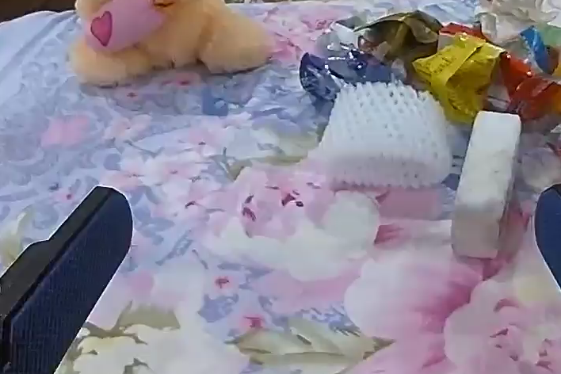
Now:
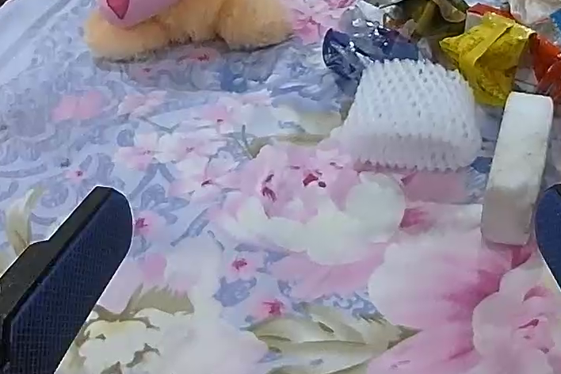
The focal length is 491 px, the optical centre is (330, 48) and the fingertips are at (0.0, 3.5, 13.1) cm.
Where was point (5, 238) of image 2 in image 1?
out of view
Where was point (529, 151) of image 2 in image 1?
[496, 169]
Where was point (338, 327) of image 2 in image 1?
[316, 339]
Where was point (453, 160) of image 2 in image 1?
[426, 178]
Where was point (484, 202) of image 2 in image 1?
[454, 218]
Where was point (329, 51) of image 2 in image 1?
[305, 75]
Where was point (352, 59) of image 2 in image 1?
[327, 82]
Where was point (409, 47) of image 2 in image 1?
[382, 70]
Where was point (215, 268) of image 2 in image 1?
[200, 285]
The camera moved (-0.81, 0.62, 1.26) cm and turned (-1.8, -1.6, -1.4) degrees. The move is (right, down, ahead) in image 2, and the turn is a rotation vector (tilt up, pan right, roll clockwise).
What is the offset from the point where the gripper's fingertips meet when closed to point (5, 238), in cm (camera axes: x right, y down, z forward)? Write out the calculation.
Match in image 1: out of view, so can't triangulate
Estimated depth ≈ 24.7 cm
Right of the camera ≈ -20.9 cm
Down from the camera ≈ 12.2 cm
Offset = (right, down, depth) - fingertips = (-20.9, 12.2, 24.7) - (0.0, 3.5, 13.1) = (-20.9, 8.7, 11.6) cm
Between the fingers? no
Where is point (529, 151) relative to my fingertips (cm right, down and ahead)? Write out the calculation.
Match in image 1: (496, 169)
Lens distortion: too large to triangulate
Estimated depth ≈ 23.3 cm
Right of the camera ≈ 10.2 cm
Down from the camera ≈ 5.3 cm
Offset = (right, down, depth) - fingertips = (10.2, 5.3, 23.3) - (0.0, 3.5, 13.1) = (10.2, 1.8, 10.2) cm
Between the fingers? no
